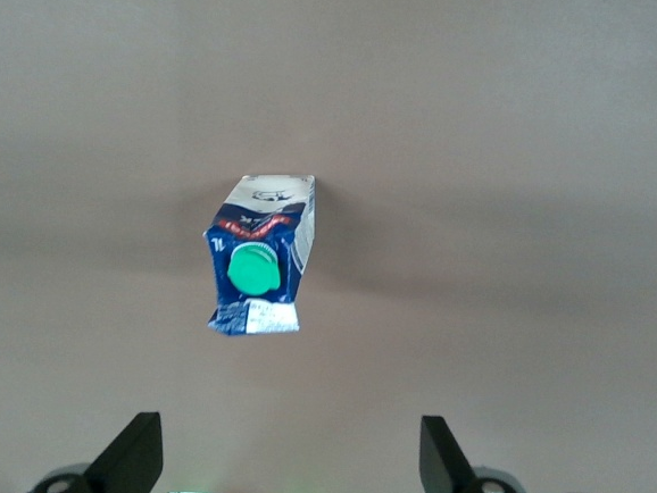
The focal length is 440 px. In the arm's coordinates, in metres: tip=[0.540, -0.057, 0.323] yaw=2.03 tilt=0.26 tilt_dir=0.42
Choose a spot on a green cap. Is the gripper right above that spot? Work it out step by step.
Green cap: pixel (254, 268)
Where the gripper would land: (311, 240)
Gap right in the picture ≈ -0.033 m
Gap up in the picture ≈ 0.012 m (measured parallel to the ground, though from here the point appears below the landing spot)
Picture right, in the arm's axes = (cos(yaw), sin(yaw)) = (cos(2.03), sin(2.03)) = (-0.443, 0.896)
Picture up, in the arm's axes = (-sin(yaw), cos(yaw)) = (-0.896, -0.443)
Move = gap right × picture right + gap up × picture up = -0.033 × (-0.443, 0.896) + 0.012 × (-0.896, -0.443) = (0.004, -0.035) m
New position = tip + move = (0.540, -0.057) + (0.004, -0.035) = (0.544, -0.092) m
Distance to move = √(0.004² + (-0.035)²) = 0.035 m
Lined up (within 0.02 m)? 0.035 ≥ 0.02, so no
